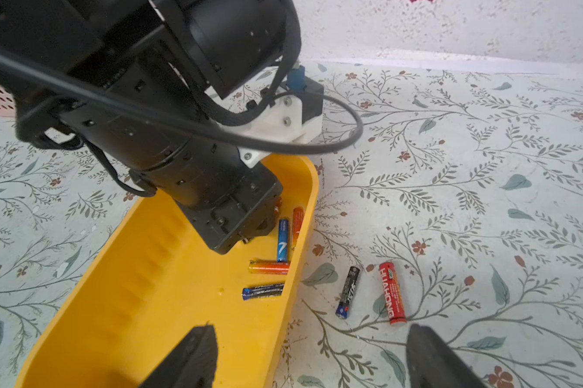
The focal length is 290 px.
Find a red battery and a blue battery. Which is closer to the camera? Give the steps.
Red battery: at (393, 300), depth ≈ 24.0 cm
Blue battery: at (283, 239), depth ≈ 28.7 cm
Comparison: 24.0 < 28.7
Answer: red battery
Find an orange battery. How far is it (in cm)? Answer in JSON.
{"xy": [260, 266], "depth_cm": 27.6}
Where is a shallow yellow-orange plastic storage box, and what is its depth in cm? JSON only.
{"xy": [156, 286], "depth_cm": 28.2}
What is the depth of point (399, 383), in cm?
21.6
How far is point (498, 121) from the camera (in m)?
0.37
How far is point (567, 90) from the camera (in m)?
0.39
